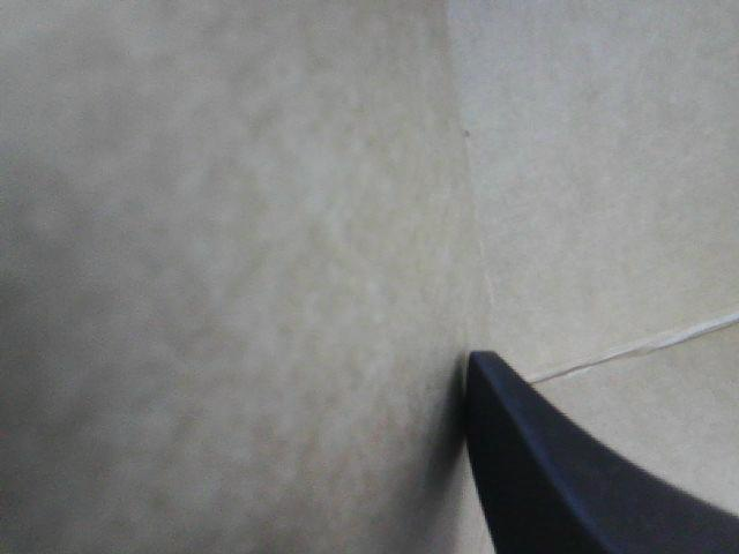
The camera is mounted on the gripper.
- est. distance pixel [667, 424] to pixel [612, 219] (millimetres): 94
- est. distance pixel [647, 350] to pixel [498, 421] (millimetres): 181
- est. distance pixel [482, 87] to pixel [694, 89] (millimetres): 88
- sensor-to-pixel [498, 421] distance (millimetres): 95
- distance camera to pixel [665, 236] (millimetres): 244
- estimated depth of pixel [647, 350] (millimetres): 246
- depth to pixel [694, 89] (millimetres): 232
- pixel [612, 219] depth (from camera) (millimetres): 239
